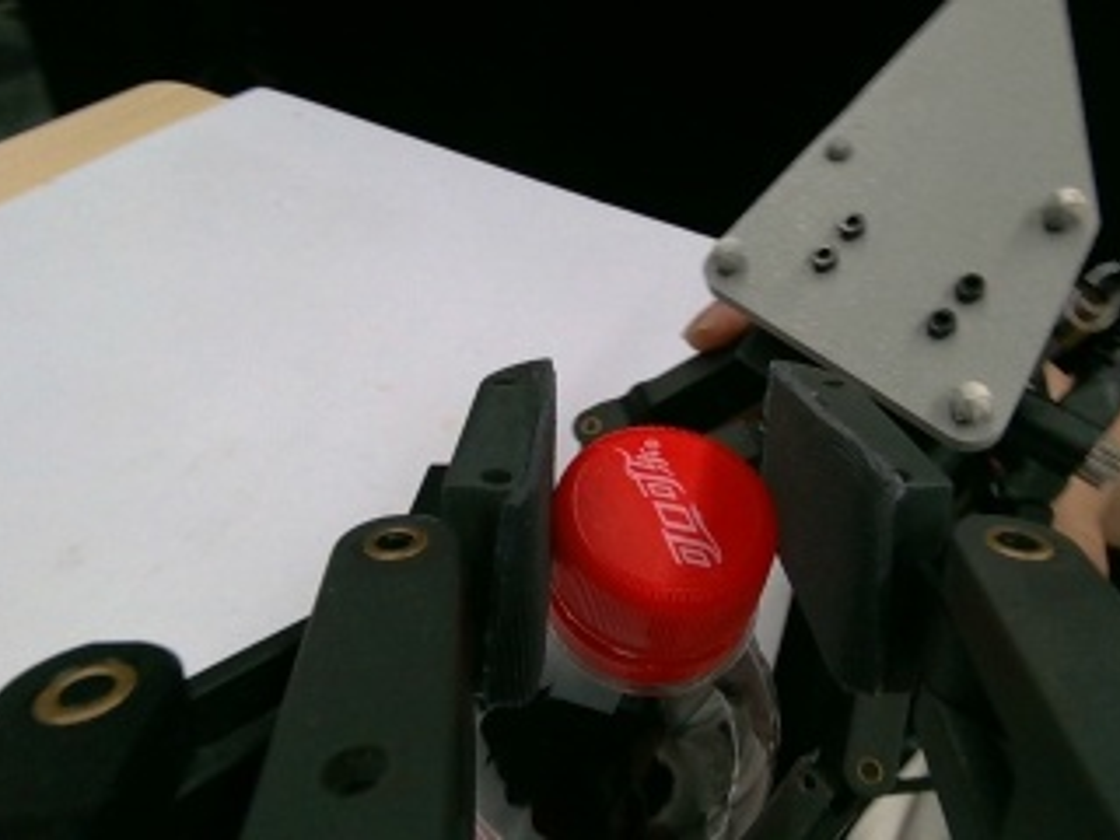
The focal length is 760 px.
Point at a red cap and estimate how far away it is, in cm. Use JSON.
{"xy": [663, 547], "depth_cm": 9.9}
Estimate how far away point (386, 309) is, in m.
0.438
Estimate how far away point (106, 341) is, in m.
0.385
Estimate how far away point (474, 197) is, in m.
0.537
